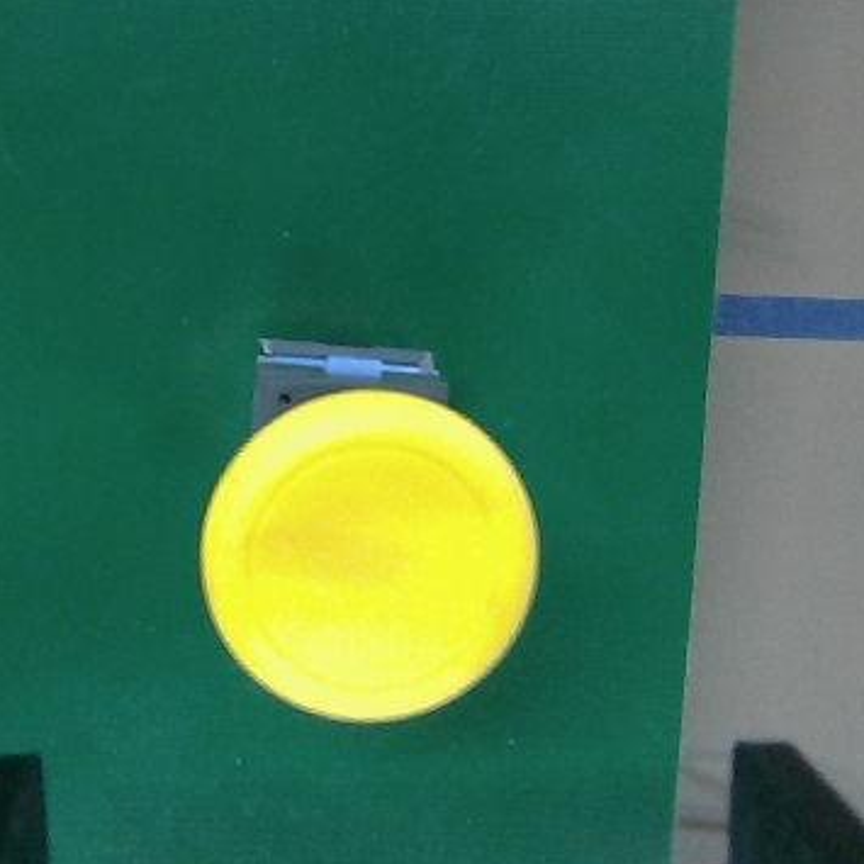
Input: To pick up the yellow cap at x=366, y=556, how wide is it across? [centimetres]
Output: The yellow cap at x=366, y=556 is roughly 4.7 centimetres across.
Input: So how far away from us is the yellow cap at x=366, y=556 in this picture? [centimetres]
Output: Seen from the camera, the yellow cap at x=366, y=556 lies at a depth of 15.3 centimetres.
